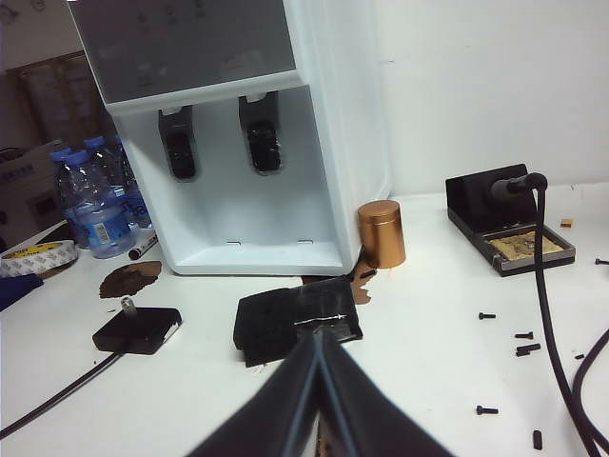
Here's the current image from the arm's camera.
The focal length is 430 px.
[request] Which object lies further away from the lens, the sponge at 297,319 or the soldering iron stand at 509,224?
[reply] The soldering iron stand
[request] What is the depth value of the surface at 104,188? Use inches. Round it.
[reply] 26 inches
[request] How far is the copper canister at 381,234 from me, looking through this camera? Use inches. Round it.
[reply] 18 inches
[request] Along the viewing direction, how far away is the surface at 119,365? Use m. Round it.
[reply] 0.40 meters
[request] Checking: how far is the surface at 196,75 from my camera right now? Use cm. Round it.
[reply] 41 centimeters
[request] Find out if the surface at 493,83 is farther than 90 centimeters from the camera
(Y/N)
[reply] N
